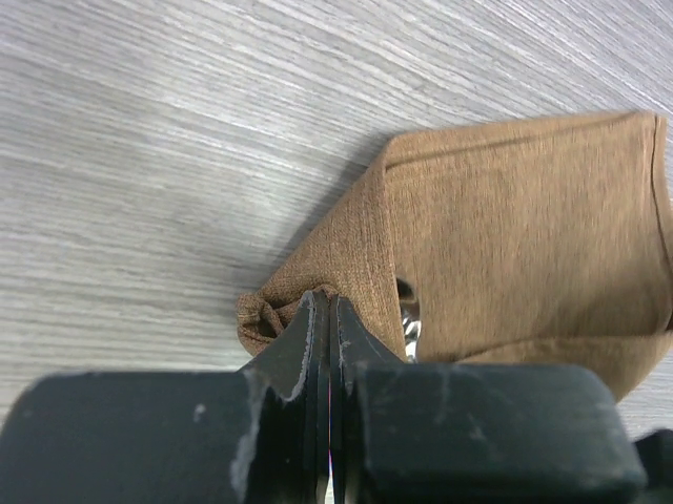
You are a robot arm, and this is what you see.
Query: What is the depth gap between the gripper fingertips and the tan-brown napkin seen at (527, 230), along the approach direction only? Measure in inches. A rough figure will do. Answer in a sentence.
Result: To be level with the tan-brown napkin seen at (527, 230), the gripper must still advance 3 in.
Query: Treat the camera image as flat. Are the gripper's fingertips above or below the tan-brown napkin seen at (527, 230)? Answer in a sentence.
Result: The gripper's fingertips appear below the tan-brown napkin seen at (527, 230) in the camera image.
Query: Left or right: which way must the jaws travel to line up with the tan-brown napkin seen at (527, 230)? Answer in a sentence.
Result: Relative to the gripper, the tan-brown napkin seen at (527, 230) is on the right.
